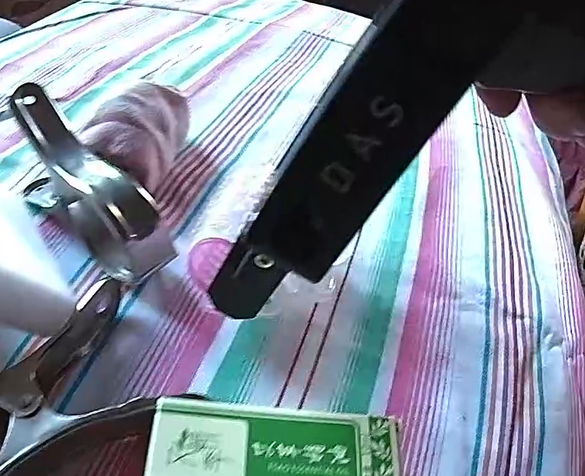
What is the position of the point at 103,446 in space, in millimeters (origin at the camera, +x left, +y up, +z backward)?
(63, -66, -137)

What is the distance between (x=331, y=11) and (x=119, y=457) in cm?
59.3

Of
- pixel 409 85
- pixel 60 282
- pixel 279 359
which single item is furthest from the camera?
pixel 279 359

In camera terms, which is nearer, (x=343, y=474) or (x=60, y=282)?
(x=343, y=474)

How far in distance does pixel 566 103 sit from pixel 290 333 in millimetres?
131

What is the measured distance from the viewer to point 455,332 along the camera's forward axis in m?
0.199

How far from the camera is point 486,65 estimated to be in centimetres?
9.0

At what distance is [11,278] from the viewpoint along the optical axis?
5.20 inches

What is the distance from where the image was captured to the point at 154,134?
223mm

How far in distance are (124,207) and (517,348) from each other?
0.181m

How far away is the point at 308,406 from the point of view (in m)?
0.162

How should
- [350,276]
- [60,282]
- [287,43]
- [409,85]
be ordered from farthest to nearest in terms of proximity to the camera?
[287,43]
[350,276]
[60,282]
[409,85]

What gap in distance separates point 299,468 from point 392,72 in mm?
99

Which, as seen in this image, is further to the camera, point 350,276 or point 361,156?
point 350,276

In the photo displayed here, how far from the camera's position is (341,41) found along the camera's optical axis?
1.579 ft

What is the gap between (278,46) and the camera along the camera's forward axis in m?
0.430

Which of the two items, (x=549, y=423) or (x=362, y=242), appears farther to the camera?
(x=362, y=242)

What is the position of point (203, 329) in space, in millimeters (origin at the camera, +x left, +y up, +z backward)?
(35, -35, -181)

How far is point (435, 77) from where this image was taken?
9.3 centimetres

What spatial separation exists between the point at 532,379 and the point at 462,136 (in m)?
0.220

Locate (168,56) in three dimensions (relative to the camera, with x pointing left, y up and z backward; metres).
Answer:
(0.103, 0.160, -0.379)

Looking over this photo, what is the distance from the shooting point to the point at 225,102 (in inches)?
12.74

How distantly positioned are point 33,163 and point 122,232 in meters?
0.125
